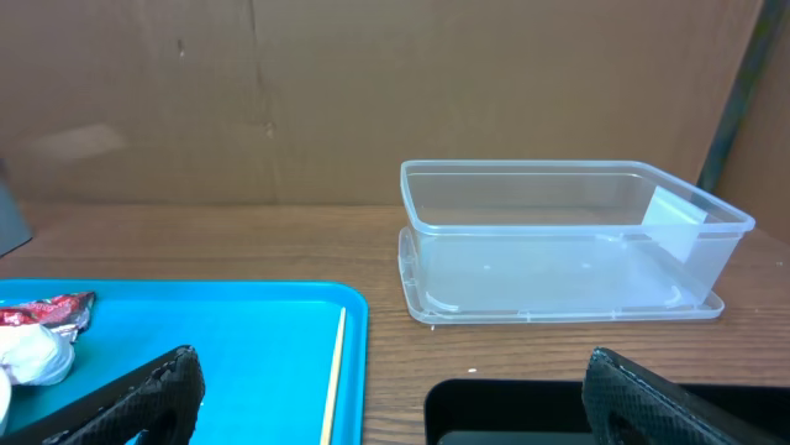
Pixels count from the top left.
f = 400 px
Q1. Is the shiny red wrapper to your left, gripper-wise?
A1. yes

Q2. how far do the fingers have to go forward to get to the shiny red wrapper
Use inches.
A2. 8.6 inches

